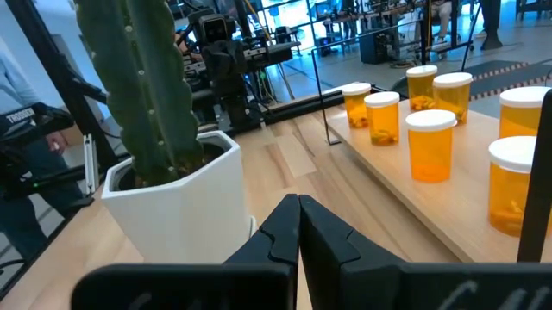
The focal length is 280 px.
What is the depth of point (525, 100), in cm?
26.7
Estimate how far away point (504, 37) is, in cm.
351.9
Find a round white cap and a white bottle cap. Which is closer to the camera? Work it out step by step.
Round white cap: at (429, 120), depth ≈ 27.7 cm
White bottle cap: at (382, 99), depth ≈ 36.9 cm
Comparison: 27.7 < 36.9
Closer to the camera: round white cap
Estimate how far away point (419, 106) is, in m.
0.439
